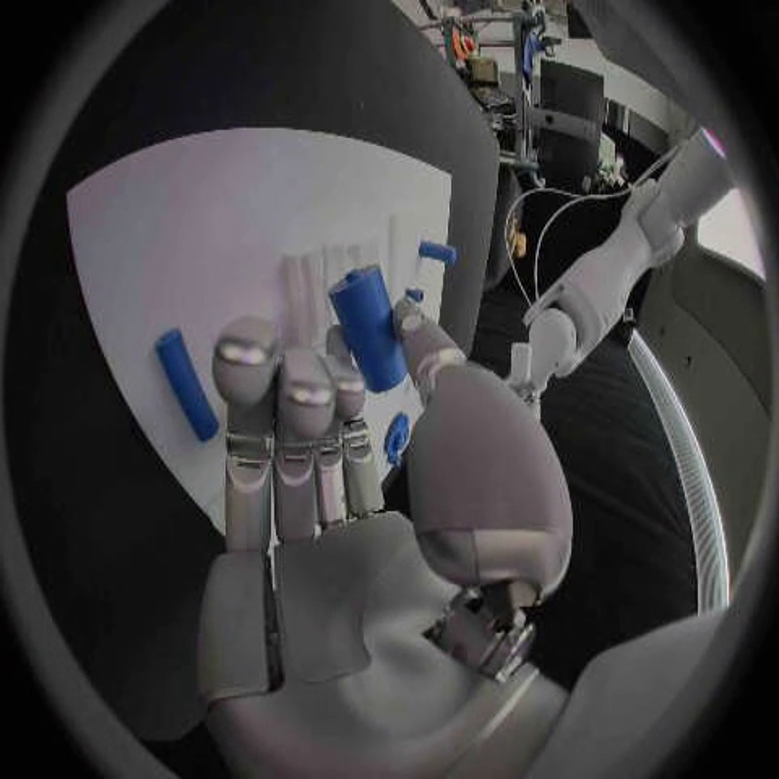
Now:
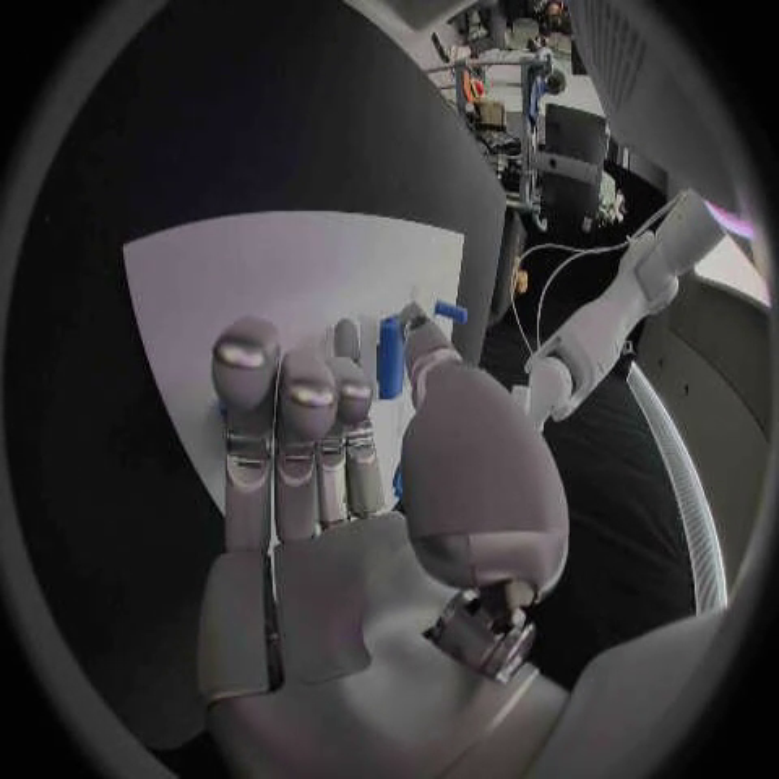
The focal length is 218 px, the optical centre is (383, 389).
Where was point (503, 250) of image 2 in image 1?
[499, 207]
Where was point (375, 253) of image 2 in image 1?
[345, 179]
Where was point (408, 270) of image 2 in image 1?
[386, 202]
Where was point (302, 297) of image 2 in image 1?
[257, 223]
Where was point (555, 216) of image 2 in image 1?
[553, 174]
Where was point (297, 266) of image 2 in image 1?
[249, 189]
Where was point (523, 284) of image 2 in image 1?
[521, 247]
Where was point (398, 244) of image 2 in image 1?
[373, 171]
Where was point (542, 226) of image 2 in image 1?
[540, 184]
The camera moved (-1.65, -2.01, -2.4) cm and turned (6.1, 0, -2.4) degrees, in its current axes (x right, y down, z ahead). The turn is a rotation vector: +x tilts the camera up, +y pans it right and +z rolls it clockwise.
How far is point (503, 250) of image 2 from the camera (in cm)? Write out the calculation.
In image 1: (499, 207)
Lens distortion: too large to triangulate
Estimated depth ≈ 113.6 cm
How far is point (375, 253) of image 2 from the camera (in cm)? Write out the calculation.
In image 1: (345, 179)
Lens distortion: too large to triangulate
Estimated depth ≈ 16.6 cm
